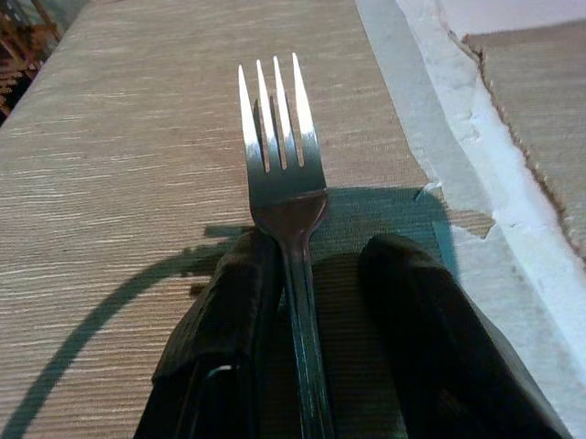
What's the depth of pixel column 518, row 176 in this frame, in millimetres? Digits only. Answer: 118
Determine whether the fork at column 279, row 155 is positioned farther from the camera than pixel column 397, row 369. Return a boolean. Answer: True
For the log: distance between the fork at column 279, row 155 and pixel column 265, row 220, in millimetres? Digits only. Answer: 28
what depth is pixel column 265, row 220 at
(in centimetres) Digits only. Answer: 11.3
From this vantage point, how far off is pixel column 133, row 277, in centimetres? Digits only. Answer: 11.3
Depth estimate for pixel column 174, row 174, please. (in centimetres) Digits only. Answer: 13.6
